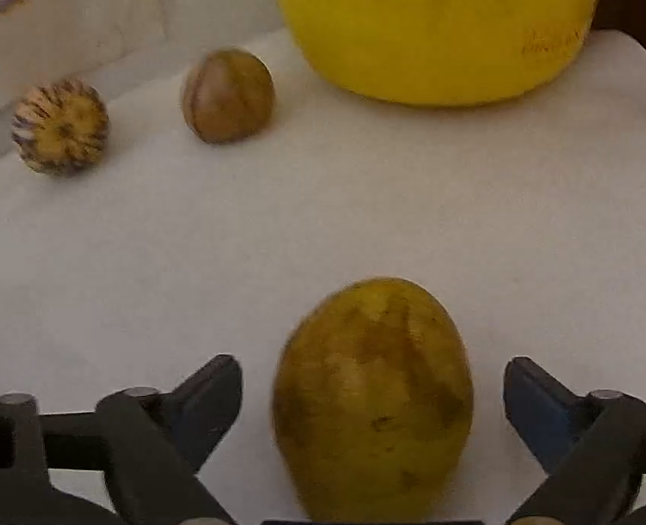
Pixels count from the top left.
Operator: Let me know the depth of the point at 12,88. (in inches)
Robot: From the lens, the point at 12,88 is about 11.1 inches away.
Operator: Estimate how far from the lens the point at 346,252 is. (in inches)
Robot: The scene depth at the point at 346,252 is 8.6 inches.
Operator: What's the depth of the point at 43,152 in this frame, in inches?
Robot: Seen from the camera, the point at 43,152 lies at a depth of 10.2 inches.
